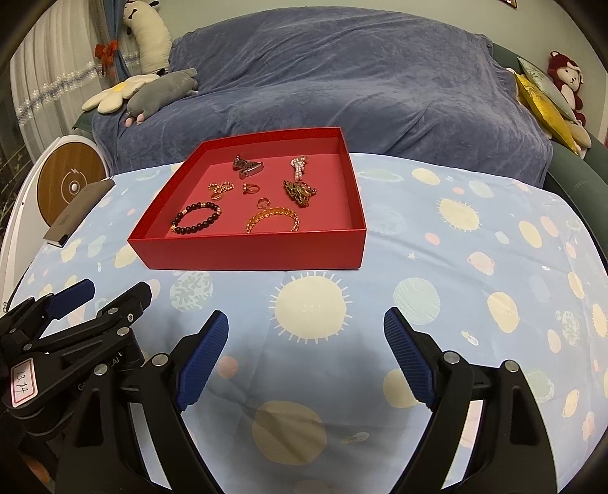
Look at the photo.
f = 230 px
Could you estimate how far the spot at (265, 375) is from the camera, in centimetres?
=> 15.6cm, roughly.
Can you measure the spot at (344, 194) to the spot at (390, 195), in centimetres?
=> About 6.2cm apart.
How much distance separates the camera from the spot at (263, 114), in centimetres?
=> The camera is 71.5cm from the spot at (263, 114).
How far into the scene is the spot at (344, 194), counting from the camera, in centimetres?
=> Roughly 29.0cm from the viewpoint.
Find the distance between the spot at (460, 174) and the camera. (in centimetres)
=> Depth: 32.6cm.
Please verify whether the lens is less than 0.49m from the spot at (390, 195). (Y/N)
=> Y
